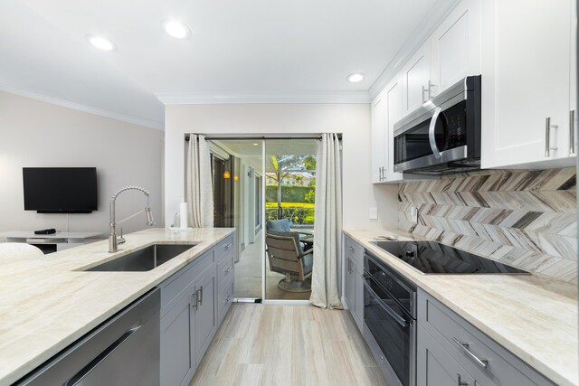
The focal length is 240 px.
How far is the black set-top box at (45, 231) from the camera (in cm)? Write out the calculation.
Opposite edges: (34, 233), (56, 230)
Real span: about 33.3 cm
Span in the image = sqrt((56 - 34)^2 + (233 - 230)^2) = 22 px
Depth = focal length * real span / span in the image = 240 * 33.3 / 22 = 363.3 cm
